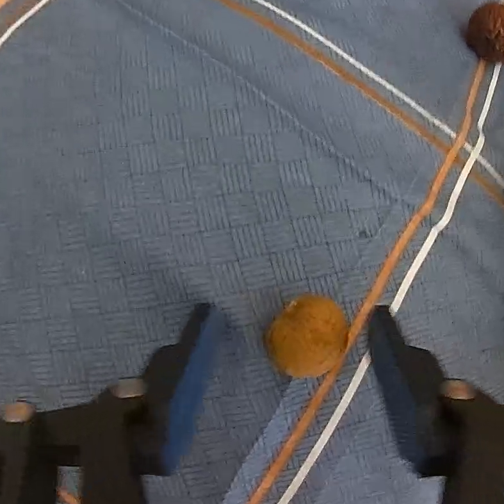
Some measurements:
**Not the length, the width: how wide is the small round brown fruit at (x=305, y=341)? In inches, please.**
1 in.

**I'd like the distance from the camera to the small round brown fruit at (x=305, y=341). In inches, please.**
4 in.

